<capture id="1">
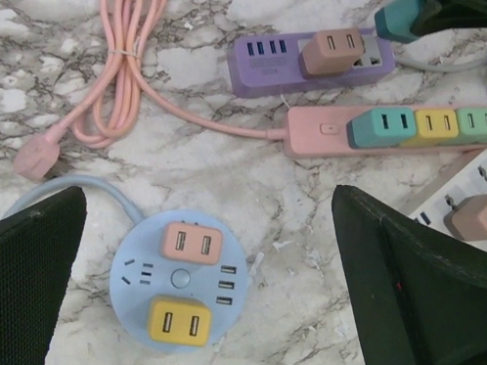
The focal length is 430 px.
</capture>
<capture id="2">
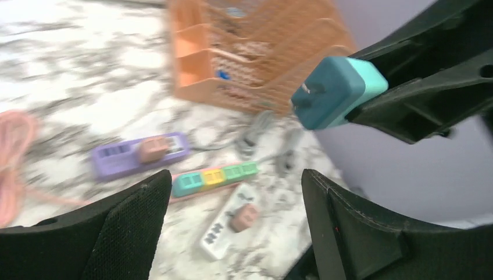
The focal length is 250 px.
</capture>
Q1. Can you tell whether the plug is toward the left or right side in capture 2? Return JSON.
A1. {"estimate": "right"}

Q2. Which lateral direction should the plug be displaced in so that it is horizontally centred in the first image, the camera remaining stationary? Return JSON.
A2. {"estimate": "left"}

